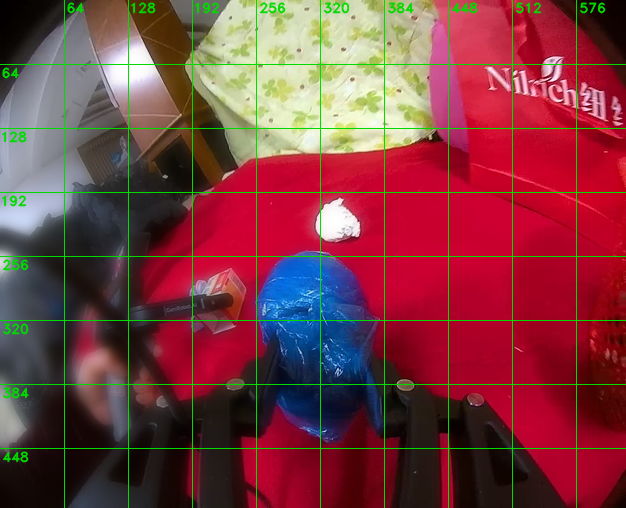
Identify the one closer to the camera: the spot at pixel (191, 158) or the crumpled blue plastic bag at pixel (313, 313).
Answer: crumpled blue plastic bag at pixel (313, 313)
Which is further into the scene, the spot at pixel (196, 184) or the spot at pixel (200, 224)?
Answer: spot at pixel (196, 184)
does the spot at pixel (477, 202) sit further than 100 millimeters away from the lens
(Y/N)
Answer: Y
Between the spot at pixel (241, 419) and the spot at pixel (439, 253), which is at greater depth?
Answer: spot at pixel (439, 253)
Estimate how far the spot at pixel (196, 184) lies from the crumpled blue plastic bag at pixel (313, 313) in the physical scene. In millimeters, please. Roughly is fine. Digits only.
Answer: 1149
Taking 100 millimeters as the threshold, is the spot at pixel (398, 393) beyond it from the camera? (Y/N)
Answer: N
